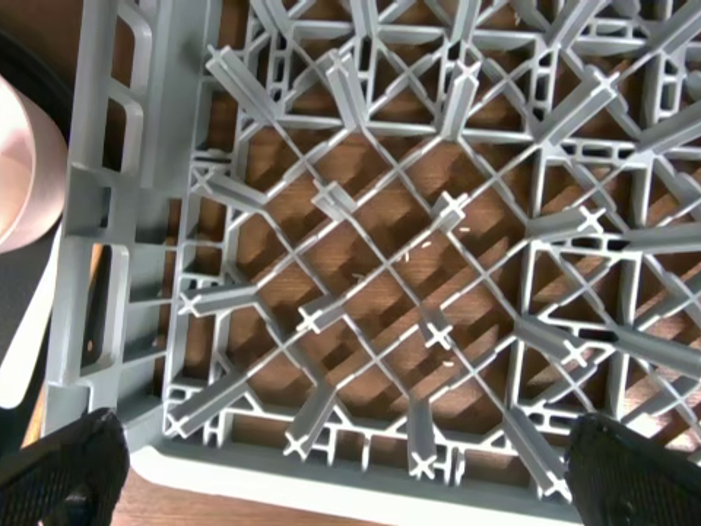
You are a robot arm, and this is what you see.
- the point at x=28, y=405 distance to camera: 0.308 metres
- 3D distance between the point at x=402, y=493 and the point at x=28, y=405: 0.247 metres
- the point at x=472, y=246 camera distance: 0.278 metres
